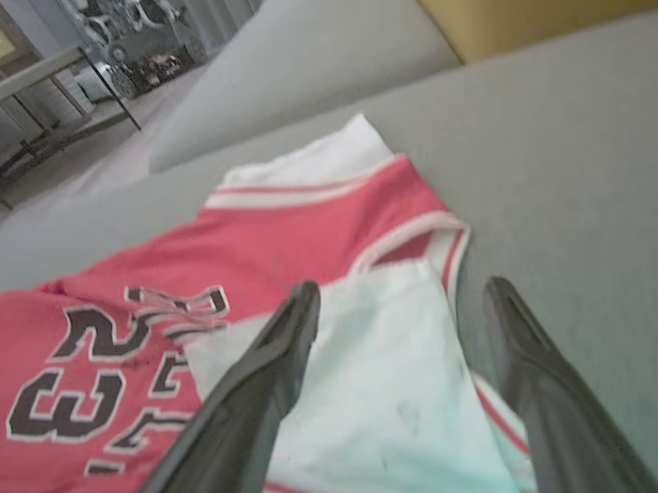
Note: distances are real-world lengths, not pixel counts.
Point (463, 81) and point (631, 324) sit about 0.28 m from each other.
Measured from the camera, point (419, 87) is 0.39 m away.
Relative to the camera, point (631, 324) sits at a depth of 0.15 m.
